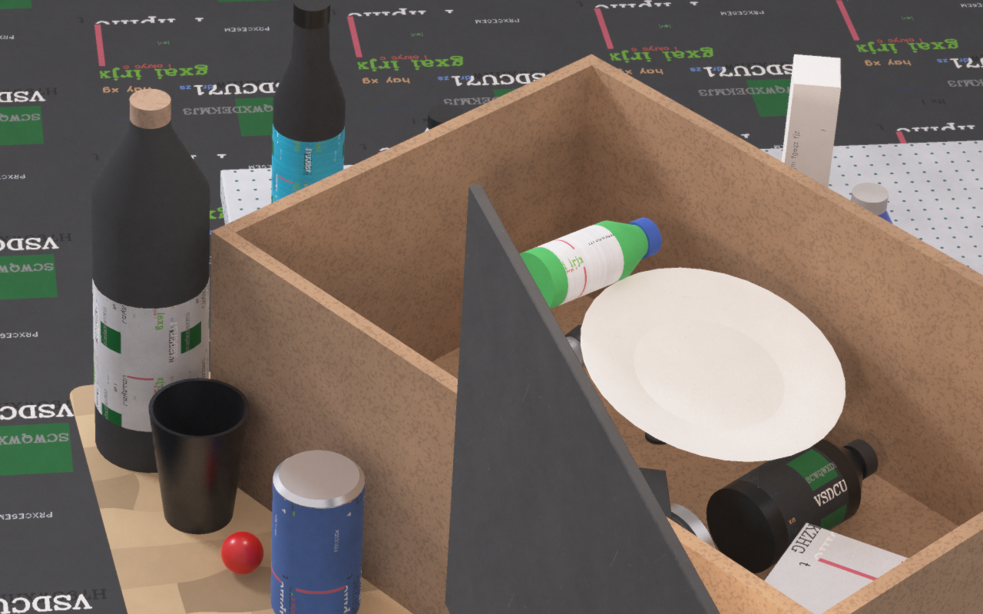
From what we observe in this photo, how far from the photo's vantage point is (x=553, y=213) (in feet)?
9.43

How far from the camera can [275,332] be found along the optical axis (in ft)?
8.48

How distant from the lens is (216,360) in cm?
265.8

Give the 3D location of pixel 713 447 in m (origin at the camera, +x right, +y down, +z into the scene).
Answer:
(0.162, 0.103, 2.577)

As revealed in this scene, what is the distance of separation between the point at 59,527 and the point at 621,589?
6.138 feet

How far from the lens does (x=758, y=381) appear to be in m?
2.65

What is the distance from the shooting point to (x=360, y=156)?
14.715ft

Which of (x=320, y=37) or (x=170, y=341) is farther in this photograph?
(x=320, y=37)

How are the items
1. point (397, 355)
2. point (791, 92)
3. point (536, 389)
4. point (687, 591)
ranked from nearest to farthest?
point (687, 591)
point (536, 389)
point (397, 355)
point (791, 92)

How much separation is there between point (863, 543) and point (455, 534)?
0.35m

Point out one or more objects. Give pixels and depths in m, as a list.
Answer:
- can (317, 534): 2.513 m

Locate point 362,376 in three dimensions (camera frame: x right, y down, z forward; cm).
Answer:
(-9.2, 5.0, 252.4)

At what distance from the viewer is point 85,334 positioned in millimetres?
4138

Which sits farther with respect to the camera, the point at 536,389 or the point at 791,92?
the point at 791,92

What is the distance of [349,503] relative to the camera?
250.8cm

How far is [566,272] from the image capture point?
262.0cm

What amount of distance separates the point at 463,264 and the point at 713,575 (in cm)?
57.2

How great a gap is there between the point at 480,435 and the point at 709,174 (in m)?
0.53
